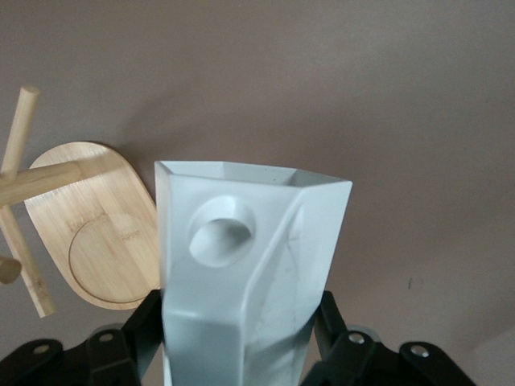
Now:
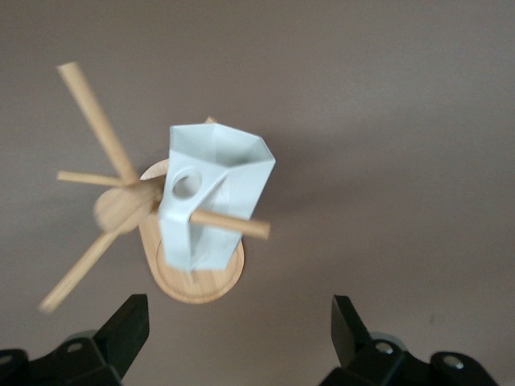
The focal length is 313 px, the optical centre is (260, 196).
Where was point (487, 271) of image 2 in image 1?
[466, 222]
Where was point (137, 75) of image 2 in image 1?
out of view
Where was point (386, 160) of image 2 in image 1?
[331, 110]
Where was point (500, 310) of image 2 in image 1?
[484, 262]
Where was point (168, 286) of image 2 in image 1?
[92, 296]
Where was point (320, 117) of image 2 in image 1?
[240, 68]
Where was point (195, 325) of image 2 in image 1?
hidden
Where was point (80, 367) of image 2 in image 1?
on the gripper
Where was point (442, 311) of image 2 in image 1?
[420, 274]
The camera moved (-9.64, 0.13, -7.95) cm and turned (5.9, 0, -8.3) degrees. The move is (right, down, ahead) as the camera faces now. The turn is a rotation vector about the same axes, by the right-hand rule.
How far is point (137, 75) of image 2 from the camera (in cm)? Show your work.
Match in image 1: out of view, so can't triangulate
Depth by eye ≈ 42.8 cm
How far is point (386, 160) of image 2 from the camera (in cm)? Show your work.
Match in image 1: (331, 110)
Lens distortion: small
With the camera's turn undone = (331, 110) rotated by (-5.9, 0, 8.3) degrees = (339, 155)
Disparity in x = 339 − 386 = -47 px
Pixels from centre = 339 − 260 = 79 px
Depth = (focal length × move right − pixels from centre × move ahead) / disparity = (313 × (-9.64) − 79 × (-7.95)) / (-47) = (-3017.32 − (-628.05)) / (-47) = -2389.27 / (-47) = 50.8 cm
